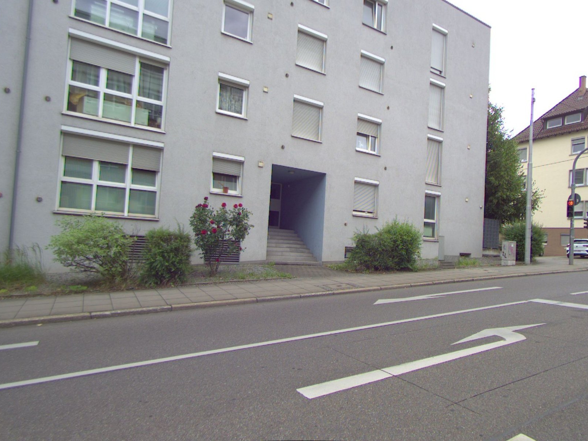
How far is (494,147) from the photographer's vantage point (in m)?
21.7

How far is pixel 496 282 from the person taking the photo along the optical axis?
35.8 ft

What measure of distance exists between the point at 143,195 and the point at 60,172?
2289 mm

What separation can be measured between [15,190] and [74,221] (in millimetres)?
2296

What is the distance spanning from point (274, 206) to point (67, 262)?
34.9 ft

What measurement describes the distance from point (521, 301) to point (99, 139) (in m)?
12.1

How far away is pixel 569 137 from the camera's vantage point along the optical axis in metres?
33.7

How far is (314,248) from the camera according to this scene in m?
15.2

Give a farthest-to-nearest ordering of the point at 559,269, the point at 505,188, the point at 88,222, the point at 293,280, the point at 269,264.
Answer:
the point at 505,188 > the point at 559,269 > the point at 269,264 > the point at 293,280 > the point at 88,222

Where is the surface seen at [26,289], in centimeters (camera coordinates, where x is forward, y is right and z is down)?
(814, -589, 147)

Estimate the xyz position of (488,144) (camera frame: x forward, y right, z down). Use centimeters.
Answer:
(2195, 1201, -450)

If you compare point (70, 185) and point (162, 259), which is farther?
point (70, 185)

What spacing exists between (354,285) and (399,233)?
4174mm

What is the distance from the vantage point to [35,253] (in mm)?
10264

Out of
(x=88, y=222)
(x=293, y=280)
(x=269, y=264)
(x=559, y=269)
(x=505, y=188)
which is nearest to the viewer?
(x=88, y=222)

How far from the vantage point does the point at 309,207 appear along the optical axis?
52.1ft

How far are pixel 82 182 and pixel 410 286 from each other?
10082 millimetres

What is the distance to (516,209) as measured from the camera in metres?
21.4

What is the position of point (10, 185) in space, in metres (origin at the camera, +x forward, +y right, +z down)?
(9.97, -7.60, -0.90)

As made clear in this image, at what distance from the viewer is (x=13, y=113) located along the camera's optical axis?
1002 centimetres

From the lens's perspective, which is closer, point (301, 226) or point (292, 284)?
point (292, 284)

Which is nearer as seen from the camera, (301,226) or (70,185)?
(70,185)

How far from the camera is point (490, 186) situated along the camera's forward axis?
819 inches
